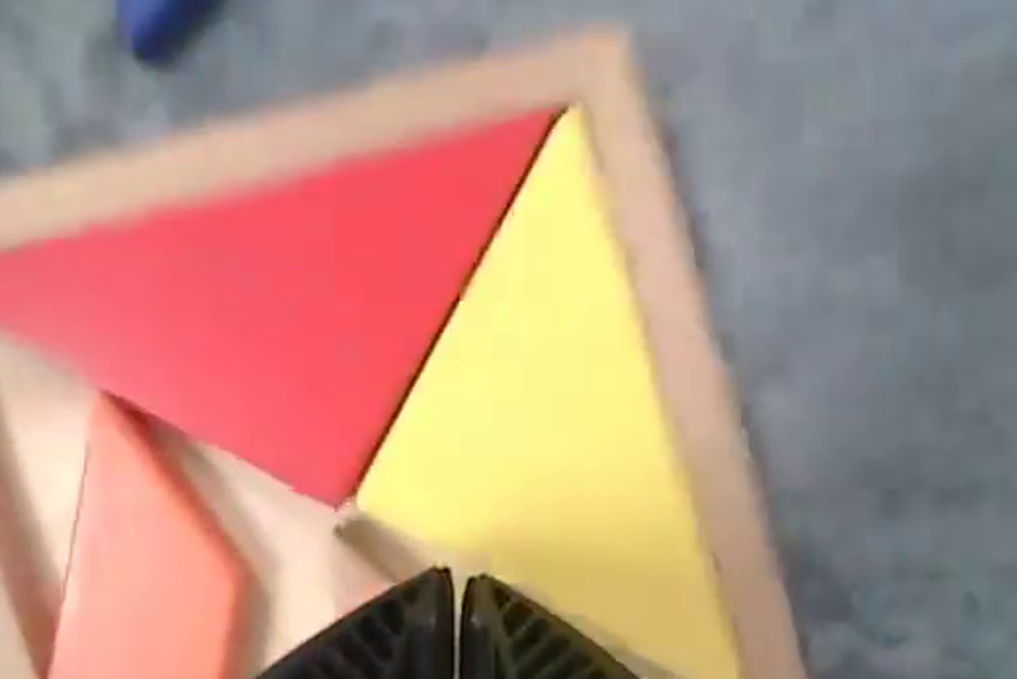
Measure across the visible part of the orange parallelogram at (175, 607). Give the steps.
True size ≈ 2.6 cm
Edges: (65, 589), (246, 620)
Size in pixels = √((246 − 65)² + (620 − 589)²) = 184 px
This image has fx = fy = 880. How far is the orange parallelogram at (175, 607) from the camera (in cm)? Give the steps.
Depth = focal length × true size ÷ size in pixels = 880 × 2.6 ÷ 184 = 12.4 cm
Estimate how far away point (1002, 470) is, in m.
0.148
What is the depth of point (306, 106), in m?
0.131
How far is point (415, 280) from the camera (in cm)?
13.1
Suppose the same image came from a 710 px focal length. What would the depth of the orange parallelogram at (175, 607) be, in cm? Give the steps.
Depth = focal length × true size ÷ size in pixels = 710 × 2.6 ÷ 184 = 10.0 cm
